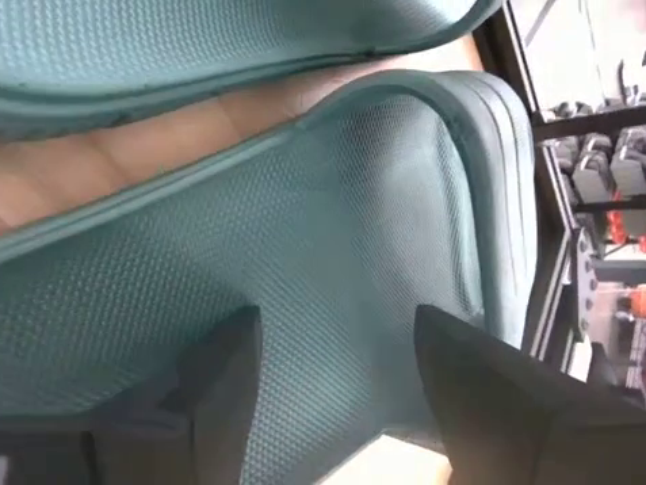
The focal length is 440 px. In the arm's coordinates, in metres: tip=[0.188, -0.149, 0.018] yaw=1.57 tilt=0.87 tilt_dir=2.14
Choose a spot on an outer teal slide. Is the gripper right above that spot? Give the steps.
Outer teal slide: pixel (0, 69)
Where the gripper would land: (301, 313)
Offset right in the picture ~ -0.072 m
Offset up in the picture ~ 0.042 m
Picture right, in the arm's axes = (cos(yaw), sin(yaw)) = (cos(1.57), sin(1.57)) = (0.001, 1.000)
Picture up, in the arm's axes = (-sin(yaw), cos(yaw)) = (-1.000, 0.001)
Move = offset right * picture right + offset up * picture up = -0.072 * (0.001, 1.000) + 0.042 * (-1.000, 0.001) = (-0.042, -0.072) m
Target = tip + move = (0.188, -0.149) + (-0.042, -0.072) = (0.146, -0.221) m
Distance to move = sqrt((-0.042)**2 + (-0.072)**2) = 0.083 m
Lined up (within 0.02 m)? 0.083 >= 0.02, so no
